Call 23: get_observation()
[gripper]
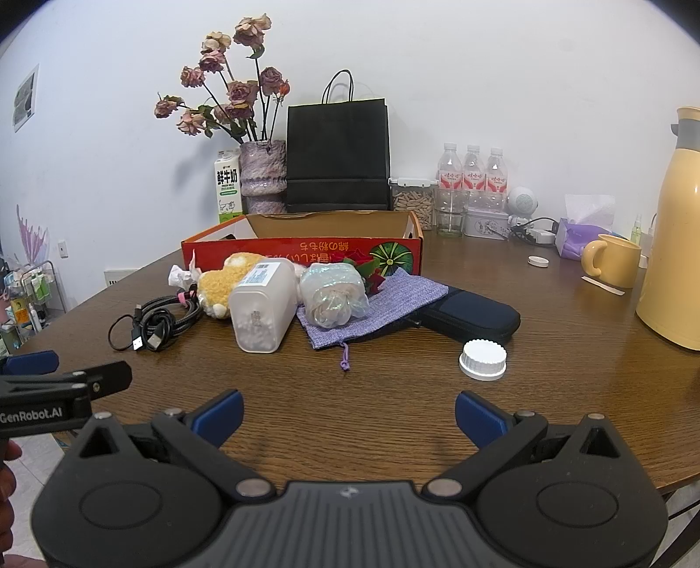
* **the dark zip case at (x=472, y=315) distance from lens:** 29.1 centimetres
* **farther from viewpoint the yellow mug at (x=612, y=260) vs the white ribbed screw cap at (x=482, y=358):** the yellow mug
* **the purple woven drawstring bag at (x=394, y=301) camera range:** 32.5 centimetres
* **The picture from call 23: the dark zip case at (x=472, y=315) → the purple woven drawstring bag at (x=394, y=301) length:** 7.9 centimetres
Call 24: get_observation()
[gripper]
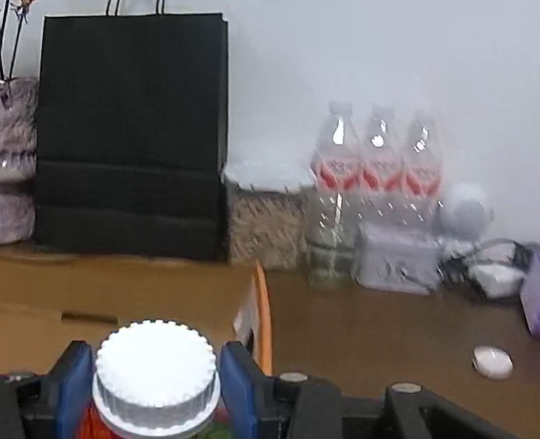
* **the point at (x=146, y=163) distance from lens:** 65.6 centimetres
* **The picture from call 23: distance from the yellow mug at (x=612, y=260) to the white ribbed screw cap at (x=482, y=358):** 42.0 centimetres
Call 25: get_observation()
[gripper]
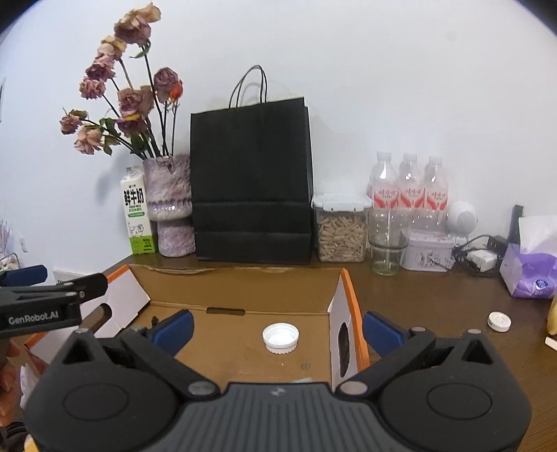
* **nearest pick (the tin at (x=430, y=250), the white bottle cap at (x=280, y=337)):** the white bottle cap
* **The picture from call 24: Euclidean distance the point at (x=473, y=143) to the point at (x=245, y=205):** 37.0 centimetres
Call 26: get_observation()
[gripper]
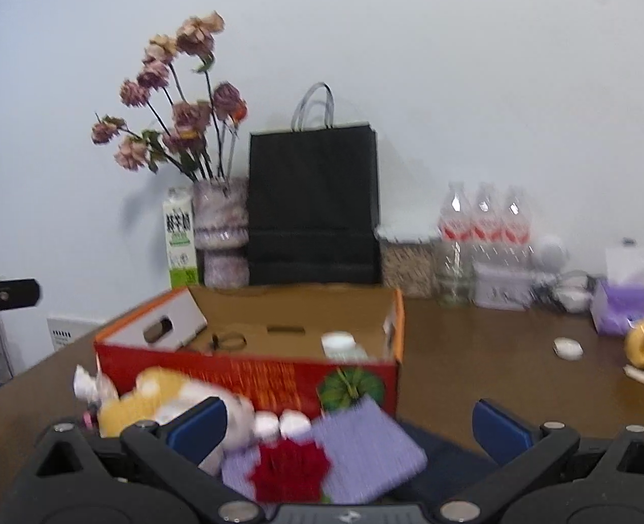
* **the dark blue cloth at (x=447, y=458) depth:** 22.7 centimetres
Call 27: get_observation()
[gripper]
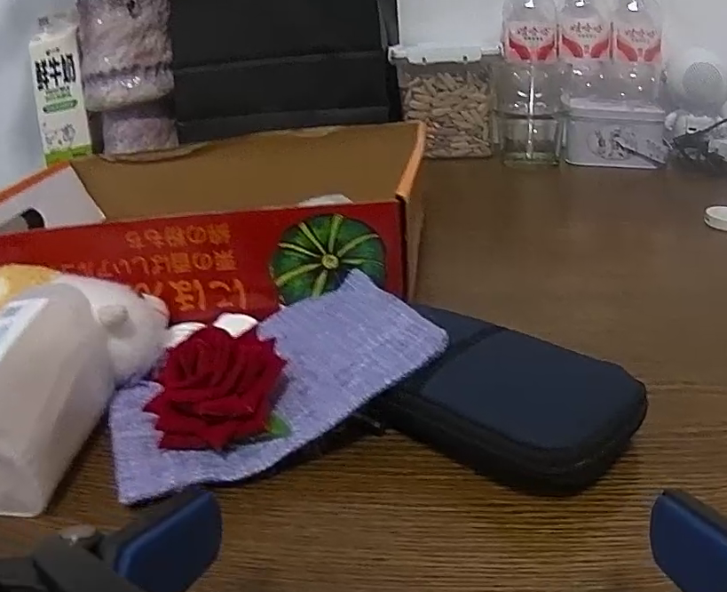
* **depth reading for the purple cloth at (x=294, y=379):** 26.9 centimetres
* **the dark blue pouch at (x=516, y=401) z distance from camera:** 23.0 centimetres
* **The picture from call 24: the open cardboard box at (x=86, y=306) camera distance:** 49.5 centimetres
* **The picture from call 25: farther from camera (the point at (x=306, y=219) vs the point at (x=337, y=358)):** the point at (x=306, y=219)
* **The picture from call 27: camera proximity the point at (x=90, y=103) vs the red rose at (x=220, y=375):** the red rose at (x=220, y=375)
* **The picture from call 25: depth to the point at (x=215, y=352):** 28.6 centimetres
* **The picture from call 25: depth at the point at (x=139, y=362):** 6.7 centimetres
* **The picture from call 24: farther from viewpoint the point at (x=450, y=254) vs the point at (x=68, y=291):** the point at (x=450, y=254)
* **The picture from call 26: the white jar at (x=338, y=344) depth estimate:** 46.6 centimetres
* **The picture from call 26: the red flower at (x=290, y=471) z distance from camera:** 22.1 centimetres
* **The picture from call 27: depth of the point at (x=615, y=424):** 21.6 centimetres
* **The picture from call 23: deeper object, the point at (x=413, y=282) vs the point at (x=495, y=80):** the point at (x=495, y=80)
